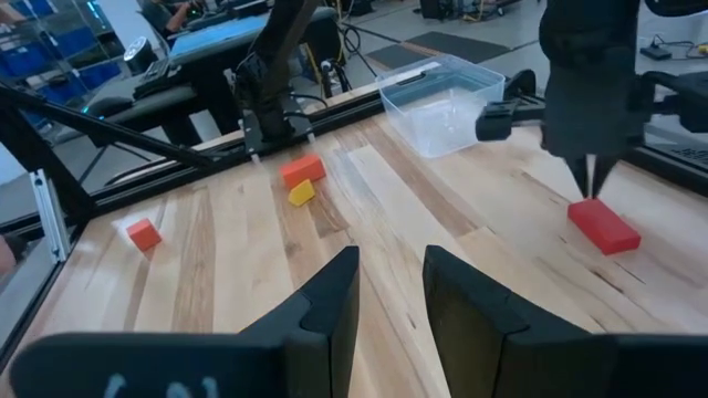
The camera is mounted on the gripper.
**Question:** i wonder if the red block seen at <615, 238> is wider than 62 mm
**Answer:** no

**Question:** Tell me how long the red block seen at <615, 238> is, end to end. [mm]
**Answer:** About 60 mm, I think.

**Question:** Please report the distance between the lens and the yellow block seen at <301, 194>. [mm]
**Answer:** 494 mm, roughly.

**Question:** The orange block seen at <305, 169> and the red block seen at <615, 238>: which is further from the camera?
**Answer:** The orange block, it's more distant.

